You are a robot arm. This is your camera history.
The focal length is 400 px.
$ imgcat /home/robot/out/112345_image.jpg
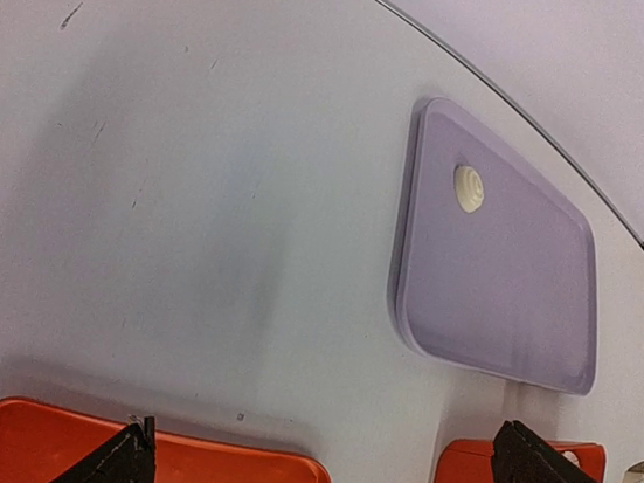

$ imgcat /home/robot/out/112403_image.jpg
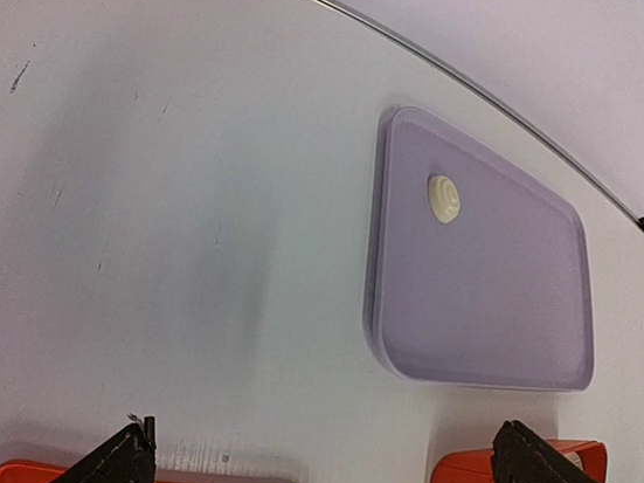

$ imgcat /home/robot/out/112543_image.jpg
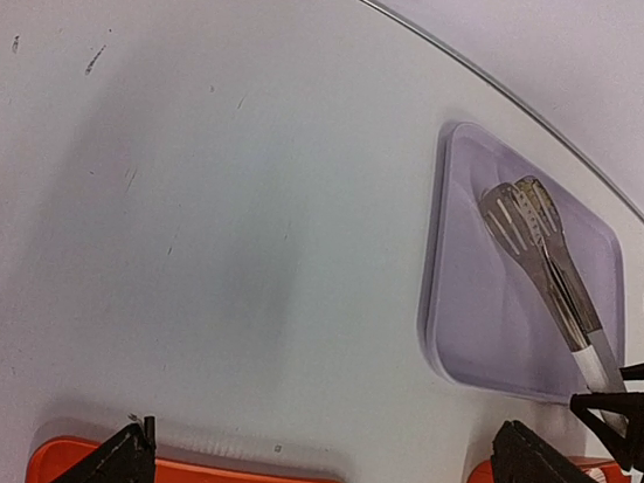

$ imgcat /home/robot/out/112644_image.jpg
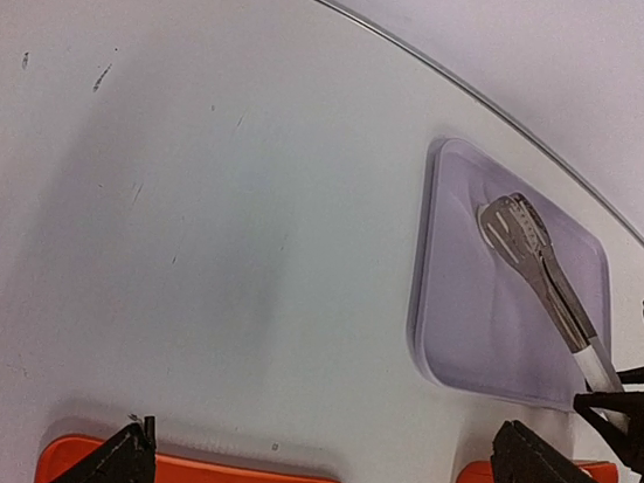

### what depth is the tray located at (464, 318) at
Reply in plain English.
11.8 inches or so.

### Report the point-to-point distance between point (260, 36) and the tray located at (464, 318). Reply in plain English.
Estimated: 11.1 inches.

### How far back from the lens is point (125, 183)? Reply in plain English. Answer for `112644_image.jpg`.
8.6 inches, roughly.

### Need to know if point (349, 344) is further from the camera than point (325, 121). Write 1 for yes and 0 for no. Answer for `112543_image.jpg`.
0

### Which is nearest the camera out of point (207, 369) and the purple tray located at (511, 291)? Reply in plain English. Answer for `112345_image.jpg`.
The nearer one is point (207, 369).

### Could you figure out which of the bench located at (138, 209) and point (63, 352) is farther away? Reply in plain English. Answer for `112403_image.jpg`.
The bench located at (138, 209).

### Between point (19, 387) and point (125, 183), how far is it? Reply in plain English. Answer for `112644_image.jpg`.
Just about 5.3 inches.

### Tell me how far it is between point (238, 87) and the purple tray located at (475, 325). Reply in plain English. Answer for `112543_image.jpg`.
It's about 9.5 inches.

